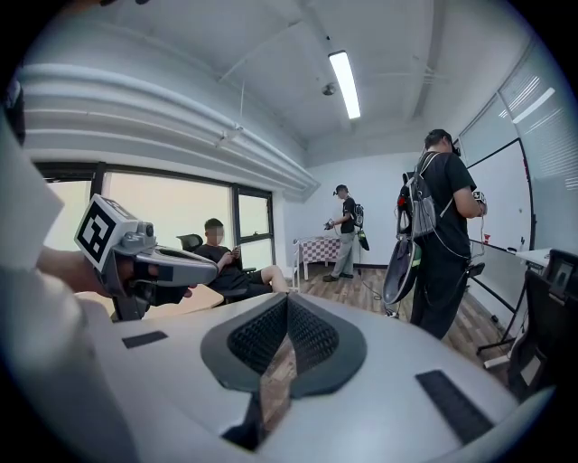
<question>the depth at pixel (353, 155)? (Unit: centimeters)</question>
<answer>271 centimeters, roughly.</answer>
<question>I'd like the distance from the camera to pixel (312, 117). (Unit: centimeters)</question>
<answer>Pixel (312, 117) sits about 239 centimeters away.</answer>
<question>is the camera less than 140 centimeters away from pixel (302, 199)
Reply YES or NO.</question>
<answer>NO</answer>
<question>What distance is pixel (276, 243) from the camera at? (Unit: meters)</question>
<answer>2.82 meters from the camera.</answer>
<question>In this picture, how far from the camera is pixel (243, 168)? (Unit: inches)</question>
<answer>About 69 inches from the camera.</answer>
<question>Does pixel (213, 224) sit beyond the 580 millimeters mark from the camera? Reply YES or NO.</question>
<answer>YES</answer>
